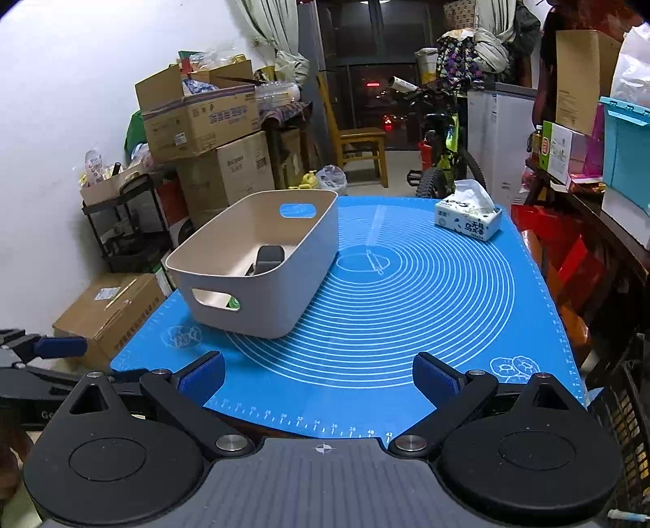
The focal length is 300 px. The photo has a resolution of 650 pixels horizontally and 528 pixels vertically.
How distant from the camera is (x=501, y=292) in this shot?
1.427 feet

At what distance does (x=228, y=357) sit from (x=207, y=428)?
35.9 cm

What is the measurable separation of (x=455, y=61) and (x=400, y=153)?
4.743ft

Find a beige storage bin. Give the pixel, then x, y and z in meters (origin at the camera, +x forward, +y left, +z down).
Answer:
(309,260), at (0.424, 0.020, -0.037)

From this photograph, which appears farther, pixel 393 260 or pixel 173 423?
pixel 393 260

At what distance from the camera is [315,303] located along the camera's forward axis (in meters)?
0.474

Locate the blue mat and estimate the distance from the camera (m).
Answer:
[406, 309], 0.437 m

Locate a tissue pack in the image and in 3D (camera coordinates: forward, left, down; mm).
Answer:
(467, 219), at (568, -297, -138)

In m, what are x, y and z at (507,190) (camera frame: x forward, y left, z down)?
(1.370, -0.990, -0.520)

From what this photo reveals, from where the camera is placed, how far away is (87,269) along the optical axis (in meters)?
1.098

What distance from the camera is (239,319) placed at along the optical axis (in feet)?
1.302

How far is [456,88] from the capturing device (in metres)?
1.202

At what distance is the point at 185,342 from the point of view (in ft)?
1.416

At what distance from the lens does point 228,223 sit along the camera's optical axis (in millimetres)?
546

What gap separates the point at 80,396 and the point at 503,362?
404 mm

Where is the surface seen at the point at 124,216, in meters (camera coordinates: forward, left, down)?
(1.196, 0.950, -0.334)

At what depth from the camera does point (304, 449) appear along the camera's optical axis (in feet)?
0.185

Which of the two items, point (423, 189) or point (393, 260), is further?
point (423, 189)
